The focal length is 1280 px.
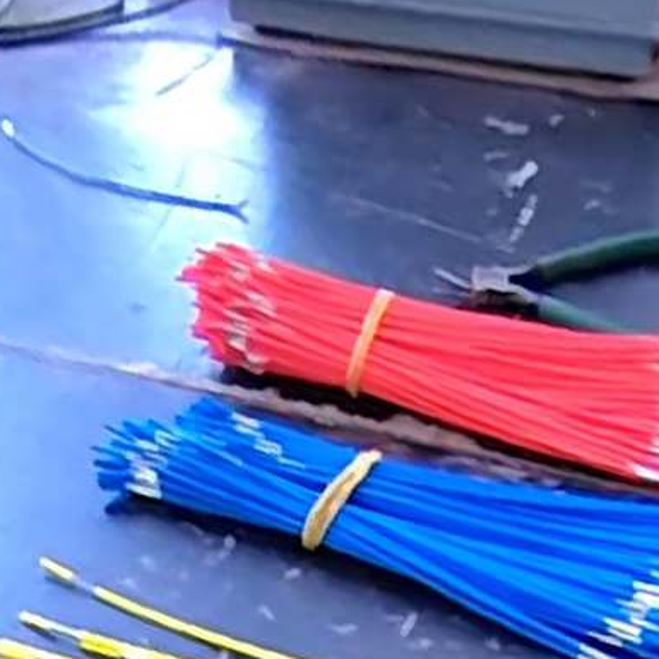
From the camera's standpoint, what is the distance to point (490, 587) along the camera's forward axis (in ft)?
1.460

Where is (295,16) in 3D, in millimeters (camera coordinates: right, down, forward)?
(-25, -231, 970)

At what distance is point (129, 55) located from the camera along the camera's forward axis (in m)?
0.968

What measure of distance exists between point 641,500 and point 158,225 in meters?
0.324

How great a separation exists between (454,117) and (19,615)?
0.524m

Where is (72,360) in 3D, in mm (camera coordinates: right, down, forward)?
(-120, 15, 601)

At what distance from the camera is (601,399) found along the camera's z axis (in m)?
0.528

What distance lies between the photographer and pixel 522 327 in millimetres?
554

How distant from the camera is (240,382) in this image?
0.571 meters

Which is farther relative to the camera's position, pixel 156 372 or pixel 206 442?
pixel 156 372

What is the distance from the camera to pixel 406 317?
0.561 m

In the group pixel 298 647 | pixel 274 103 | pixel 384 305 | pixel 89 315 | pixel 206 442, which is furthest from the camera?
pixel 274 103

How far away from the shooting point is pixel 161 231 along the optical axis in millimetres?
694

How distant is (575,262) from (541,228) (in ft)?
0.192

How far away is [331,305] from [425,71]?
412 mm

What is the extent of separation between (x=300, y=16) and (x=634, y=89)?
25.4 cm

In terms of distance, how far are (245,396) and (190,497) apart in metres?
0.081

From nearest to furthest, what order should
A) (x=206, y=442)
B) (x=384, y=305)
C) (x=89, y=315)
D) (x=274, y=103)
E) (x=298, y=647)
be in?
1. (x=298, y=647)
2. (x=206, y=442)
3. (x=384, y=305)
4. (x=89, y=315)
5. (x=274, y=103)

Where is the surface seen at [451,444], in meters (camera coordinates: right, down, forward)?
(0.052, 0.049, 0.539)

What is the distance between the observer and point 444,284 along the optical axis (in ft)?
2.121

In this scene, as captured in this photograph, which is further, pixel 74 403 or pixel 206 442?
pixel 74 403

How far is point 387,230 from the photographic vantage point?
71.8 centimetres

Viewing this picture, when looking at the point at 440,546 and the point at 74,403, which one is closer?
the point at 440,546
